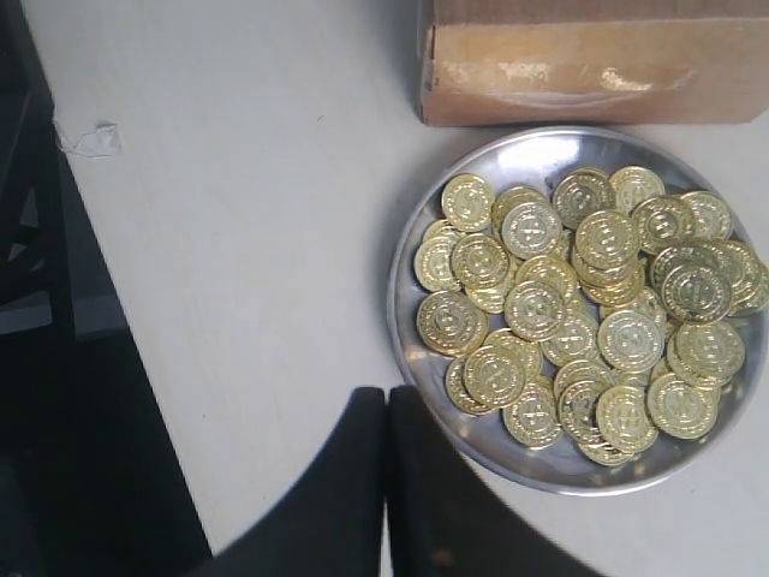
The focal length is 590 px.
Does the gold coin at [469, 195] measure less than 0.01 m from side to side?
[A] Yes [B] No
B

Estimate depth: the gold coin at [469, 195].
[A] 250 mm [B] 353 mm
B

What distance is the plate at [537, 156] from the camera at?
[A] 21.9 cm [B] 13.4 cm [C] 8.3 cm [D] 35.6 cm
D

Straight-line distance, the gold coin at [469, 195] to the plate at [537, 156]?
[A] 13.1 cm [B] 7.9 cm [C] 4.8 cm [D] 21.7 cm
C

